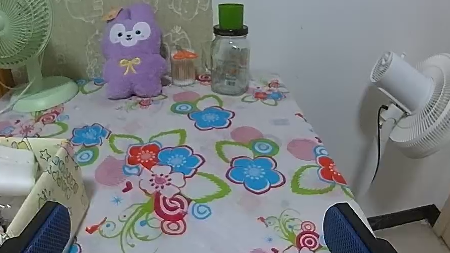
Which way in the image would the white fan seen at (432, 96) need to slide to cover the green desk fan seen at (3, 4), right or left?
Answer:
left
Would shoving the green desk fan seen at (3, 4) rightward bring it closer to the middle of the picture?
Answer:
yes
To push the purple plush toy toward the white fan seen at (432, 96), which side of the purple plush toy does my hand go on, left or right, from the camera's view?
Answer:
left
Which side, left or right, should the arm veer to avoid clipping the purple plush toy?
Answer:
right
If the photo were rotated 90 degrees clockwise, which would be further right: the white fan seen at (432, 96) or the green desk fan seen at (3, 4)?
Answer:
the green desk fan
